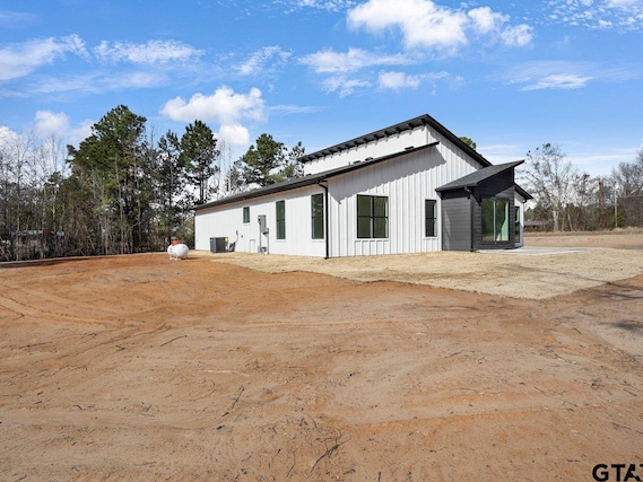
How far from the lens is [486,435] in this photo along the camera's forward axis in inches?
97.2

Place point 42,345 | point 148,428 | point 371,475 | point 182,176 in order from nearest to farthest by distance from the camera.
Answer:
point 371,475
point 148,428
point 42,345
point 182,176

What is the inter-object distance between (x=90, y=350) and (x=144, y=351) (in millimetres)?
616

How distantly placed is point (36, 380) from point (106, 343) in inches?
42.5

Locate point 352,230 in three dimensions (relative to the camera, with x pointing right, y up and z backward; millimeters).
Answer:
(1182, 393, -15478)

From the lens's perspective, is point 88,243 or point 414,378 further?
point 88,243

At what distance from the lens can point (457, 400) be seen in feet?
9.72

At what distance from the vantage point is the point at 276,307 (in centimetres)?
650

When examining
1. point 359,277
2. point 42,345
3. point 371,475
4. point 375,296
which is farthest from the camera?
point 359,277

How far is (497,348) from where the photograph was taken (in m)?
4.16

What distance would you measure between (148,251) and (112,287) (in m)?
20.5

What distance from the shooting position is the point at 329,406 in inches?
115

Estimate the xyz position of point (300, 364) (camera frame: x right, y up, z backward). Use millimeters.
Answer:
(-202, -1168, -3823)

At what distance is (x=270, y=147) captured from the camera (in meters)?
36.1

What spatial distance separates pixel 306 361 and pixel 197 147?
109 ft

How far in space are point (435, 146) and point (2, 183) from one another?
22391mm

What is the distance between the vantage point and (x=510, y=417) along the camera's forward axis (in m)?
2.69

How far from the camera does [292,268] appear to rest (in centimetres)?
1233

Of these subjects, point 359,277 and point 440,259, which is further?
point 440,259

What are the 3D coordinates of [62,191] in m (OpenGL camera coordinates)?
(-15.59, 3.00, -24.49)

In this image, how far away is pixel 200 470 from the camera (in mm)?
2189

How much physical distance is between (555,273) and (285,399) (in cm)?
897
